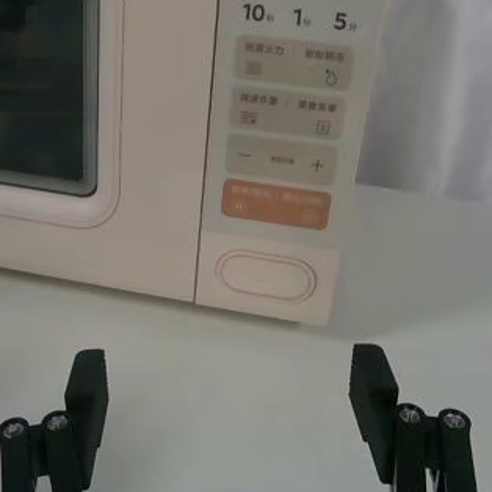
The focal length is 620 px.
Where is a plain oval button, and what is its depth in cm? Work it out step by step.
Location: (264, 273)
Endpoints: (216, 269), (315, 283)
Apparent span = sqrt((315 - 216)^2 + (283 - 269)^2) = 100 px
Physical span ≈ 5.7 cm
Depth = focal length * physical span / apparent span = 620 * 5.7 / 100 = 35.3 cm
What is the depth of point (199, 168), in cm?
34.1
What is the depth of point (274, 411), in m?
0.319
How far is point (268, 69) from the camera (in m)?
0.313
